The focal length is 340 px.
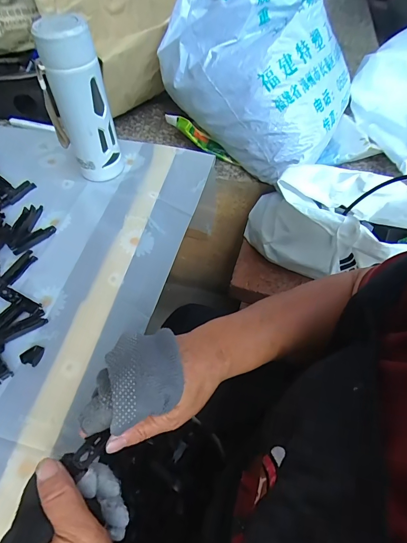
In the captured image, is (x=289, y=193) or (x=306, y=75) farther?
(x=306, y=75)

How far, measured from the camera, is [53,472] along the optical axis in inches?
9.24

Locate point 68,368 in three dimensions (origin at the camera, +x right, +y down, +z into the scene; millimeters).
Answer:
(-149, 107, 370)

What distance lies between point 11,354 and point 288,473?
0.317m

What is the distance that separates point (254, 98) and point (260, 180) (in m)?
0.149

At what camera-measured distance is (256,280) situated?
0.622 metres

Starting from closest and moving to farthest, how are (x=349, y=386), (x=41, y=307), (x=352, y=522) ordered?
(x=352, y=522)
(x=349, y=386)
(x=41, y=307)

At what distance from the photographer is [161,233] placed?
50.1 cm

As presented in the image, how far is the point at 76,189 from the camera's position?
53.5 cm

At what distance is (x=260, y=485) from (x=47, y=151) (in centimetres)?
59.3

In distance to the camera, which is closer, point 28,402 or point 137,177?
point 28,402

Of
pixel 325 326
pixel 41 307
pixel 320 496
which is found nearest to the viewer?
pixel 320 496

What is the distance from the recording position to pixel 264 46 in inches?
22.77

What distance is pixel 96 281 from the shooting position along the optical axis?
1.432 ft

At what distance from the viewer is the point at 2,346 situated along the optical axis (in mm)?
385

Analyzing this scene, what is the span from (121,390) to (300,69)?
589 millimetres

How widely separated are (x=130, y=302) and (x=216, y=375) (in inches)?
7.43

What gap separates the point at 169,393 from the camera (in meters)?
0.259

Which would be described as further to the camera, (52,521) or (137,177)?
(137,177)

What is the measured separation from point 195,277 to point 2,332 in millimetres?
635

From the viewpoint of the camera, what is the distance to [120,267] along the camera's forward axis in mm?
444

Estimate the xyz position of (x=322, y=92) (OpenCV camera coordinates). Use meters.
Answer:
(0.210, -0.315, 0.596)

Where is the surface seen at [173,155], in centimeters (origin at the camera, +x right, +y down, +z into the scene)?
(-5.2, -20.2, 58.7)
